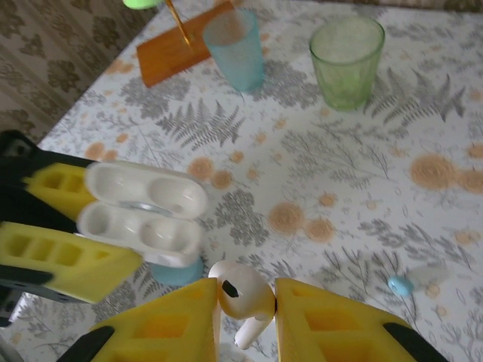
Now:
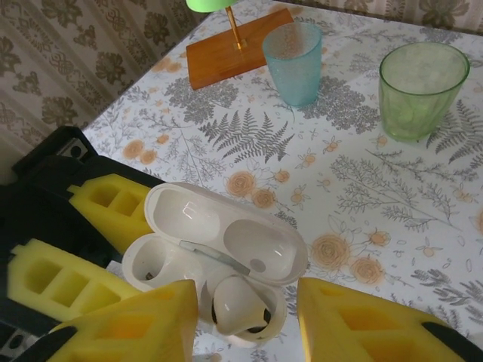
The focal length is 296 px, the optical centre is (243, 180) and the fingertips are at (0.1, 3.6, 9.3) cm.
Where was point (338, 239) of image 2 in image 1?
[292, 206]
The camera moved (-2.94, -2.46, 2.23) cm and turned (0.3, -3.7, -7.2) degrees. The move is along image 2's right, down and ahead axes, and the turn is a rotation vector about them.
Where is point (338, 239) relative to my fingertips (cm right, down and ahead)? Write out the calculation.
Same point in image 1: (292, 206)
Lens distortion: small
Corrected for the turn = (292, 206) rotated by (-0.3, 3.7, 7.2) degrees = (308, 215)
Parallax in x = 308 - 338 = -30 px
Pixels from centre = 308 - 243 = 65 px
Depth = (focal length * move right - pixels from centre * move ahead) / parallax = (296 * (-2.94) - 65 * 2.23) / (-30) = (-870.24 - 144.95) / (-30) = -1015.19 / (-30) = 33.8 cm
Right of the camera = (x - centre x) * depth / focal length = (338 - 243) * 33.8 / 296 = 10.8 cm
Down from the camera = (y - centre y) * depth / focal length = (239 - 180) * 33.8 / 296 = 6.7 cm
From the fingertips = (right, down, depth) - fingertips = (10.8, 6.7, 33.8) - (0.1, 3.6, 9.3) = (10.7, 3.1, 24.5) cm
Between the fingers? no
